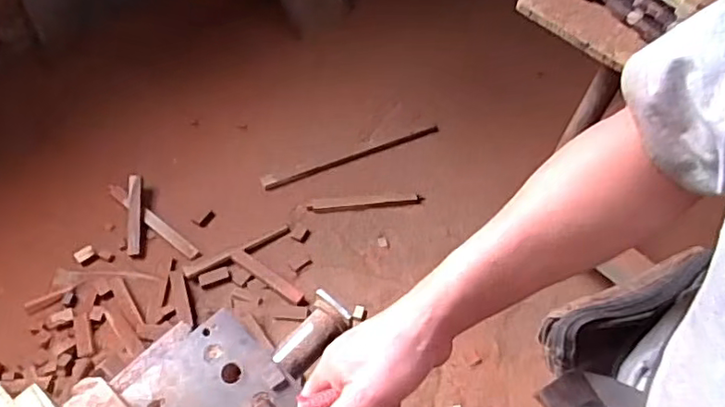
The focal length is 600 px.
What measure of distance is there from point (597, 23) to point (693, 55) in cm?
62.2

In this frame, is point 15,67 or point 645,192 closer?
point 645,192

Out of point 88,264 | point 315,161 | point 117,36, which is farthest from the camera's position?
point 117,36

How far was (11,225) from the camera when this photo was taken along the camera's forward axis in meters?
1.491

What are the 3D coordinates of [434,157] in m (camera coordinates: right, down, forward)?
(0.204, -0.130, 1.713)

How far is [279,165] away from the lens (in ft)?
5.514

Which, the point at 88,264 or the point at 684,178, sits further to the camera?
the point at 88,264

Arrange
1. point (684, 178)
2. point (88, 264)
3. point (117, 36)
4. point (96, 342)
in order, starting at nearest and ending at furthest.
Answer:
point (684, 178), point (96, 342), point (88, 264), point (117, 36)

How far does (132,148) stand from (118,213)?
0.190 meters

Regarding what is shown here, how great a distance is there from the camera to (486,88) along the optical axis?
6.708ft

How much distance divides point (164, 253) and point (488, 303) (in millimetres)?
1168

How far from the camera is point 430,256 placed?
1481mm

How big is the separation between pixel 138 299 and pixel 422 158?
2.749 ft

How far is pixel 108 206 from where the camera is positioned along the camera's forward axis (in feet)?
4.960

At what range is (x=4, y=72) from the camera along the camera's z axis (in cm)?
173.6

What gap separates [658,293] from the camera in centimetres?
53.7

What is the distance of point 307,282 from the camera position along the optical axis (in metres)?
1.432

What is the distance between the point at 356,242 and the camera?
1.498 m

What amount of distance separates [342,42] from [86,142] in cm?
88.8

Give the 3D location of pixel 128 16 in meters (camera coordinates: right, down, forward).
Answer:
(-0.720, -0.575, 1.847)

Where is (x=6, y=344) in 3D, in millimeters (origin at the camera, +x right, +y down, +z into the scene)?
(-781, 310, 1321)

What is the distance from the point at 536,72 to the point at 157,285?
1402mm

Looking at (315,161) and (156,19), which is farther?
(156,19)
